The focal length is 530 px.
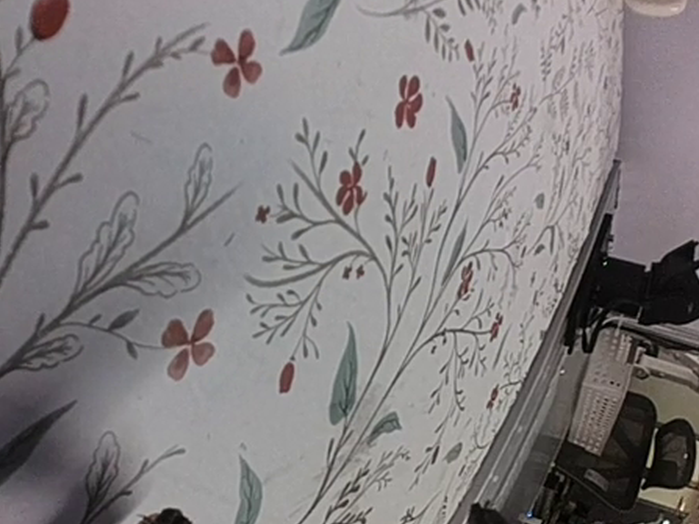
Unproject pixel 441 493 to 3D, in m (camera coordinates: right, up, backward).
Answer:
(0.053, -0.132, -0.282)

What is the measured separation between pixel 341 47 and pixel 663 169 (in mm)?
708

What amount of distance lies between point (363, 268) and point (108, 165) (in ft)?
0.277

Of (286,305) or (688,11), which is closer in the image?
(286,305)

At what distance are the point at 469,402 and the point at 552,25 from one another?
0.215 metres

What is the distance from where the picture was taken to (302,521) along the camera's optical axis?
0.153 metres

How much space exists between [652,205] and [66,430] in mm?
810

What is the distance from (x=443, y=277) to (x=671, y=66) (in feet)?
1.903

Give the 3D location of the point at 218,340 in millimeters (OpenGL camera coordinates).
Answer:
(-27, -16, -106)

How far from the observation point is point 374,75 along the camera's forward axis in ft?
0.433

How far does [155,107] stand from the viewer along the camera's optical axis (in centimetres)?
8.1

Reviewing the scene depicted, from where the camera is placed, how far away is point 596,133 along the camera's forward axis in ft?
1.510

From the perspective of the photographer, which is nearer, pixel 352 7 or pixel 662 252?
pixel 352 7

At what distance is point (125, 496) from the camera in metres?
0.092

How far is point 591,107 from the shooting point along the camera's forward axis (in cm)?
41.2

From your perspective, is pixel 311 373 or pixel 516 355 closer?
pixel 311 373

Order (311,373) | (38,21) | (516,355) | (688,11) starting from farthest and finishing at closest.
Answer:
(688,11), (516,355), (311,373), (38,21)

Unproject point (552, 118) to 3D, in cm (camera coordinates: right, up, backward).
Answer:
(12.3, 8.7, -29.9)

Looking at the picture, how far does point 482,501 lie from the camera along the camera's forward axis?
1.267ft

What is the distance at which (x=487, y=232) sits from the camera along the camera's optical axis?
0.233m

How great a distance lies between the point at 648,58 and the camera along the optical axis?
0.575 metres

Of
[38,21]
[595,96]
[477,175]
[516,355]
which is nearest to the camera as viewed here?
[38,21]

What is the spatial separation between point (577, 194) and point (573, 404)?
56.3 cm
